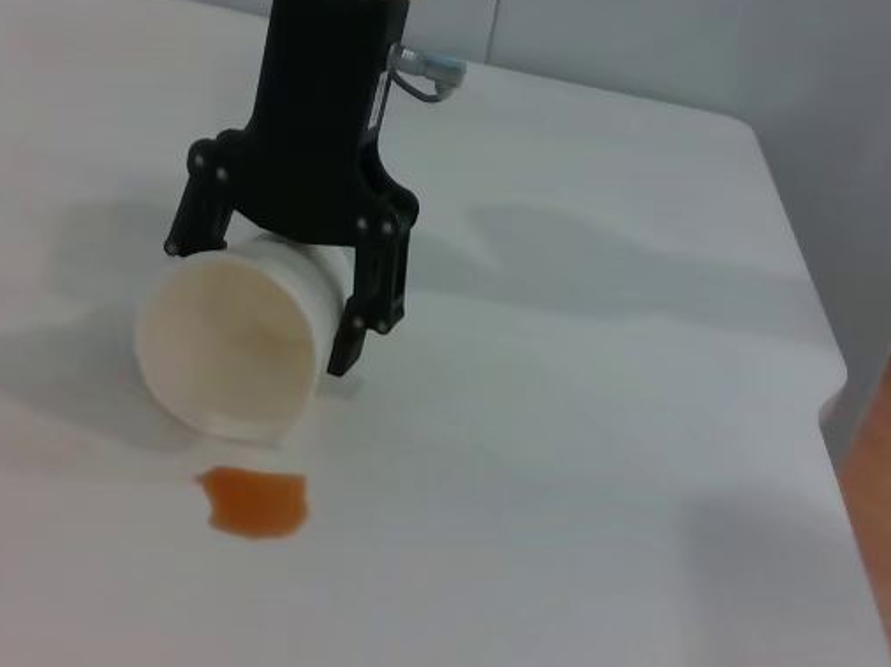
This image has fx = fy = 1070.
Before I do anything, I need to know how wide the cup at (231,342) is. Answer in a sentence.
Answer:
I'd put it at 2.8 inches.
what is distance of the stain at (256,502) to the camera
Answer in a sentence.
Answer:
The depth is 14.7 inches.
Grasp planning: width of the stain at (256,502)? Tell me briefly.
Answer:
The stain at (256,502): about 1.3 inches.
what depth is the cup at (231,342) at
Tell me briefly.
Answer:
15.7 inches or so.
